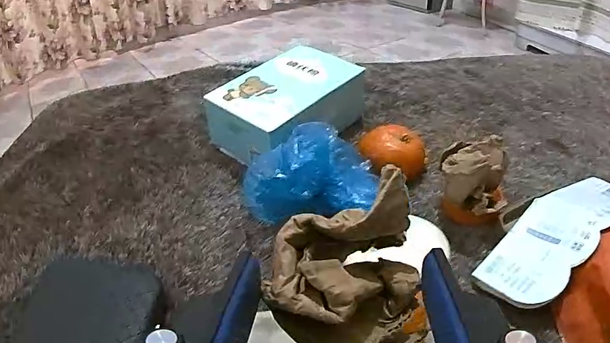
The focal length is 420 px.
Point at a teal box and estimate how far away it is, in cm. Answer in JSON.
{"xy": [254, 110], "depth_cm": 27.8}
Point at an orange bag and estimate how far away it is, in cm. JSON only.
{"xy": [604, 312], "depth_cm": 16.2}
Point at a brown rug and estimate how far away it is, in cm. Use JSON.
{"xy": [114, 171], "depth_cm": 28.6}
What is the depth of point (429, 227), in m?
0.235
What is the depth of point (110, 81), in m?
1.737
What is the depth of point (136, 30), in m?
2.016
